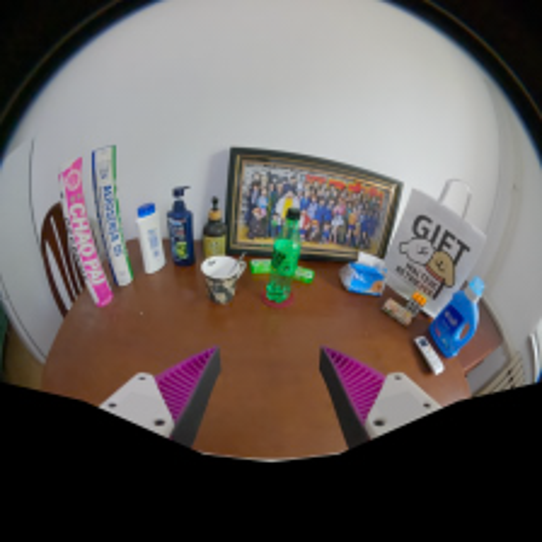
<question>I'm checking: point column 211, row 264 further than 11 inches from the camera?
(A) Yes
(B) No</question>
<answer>(A) Yes</answer>
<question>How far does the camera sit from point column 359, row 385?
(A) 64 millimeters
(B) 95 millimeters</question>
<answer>(B) 95 millimeters</answer>
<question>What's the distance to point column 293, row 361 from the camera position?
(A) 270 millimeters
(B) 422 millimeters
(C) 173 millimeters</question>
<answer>(B) 422 millimeters</answer>
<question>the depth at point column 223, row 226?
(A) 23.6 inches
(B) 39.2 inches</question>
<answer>(A) 23.6 inches</answer>
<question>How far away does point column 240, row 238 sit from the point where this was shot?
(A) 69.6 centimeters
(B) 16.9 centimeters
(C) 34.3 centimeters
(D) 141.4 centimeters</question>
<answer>(A) 69.6 centimeters</answer>
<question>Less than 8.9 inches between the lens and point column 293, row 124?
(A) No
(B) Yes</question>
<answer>(A) No</answer>
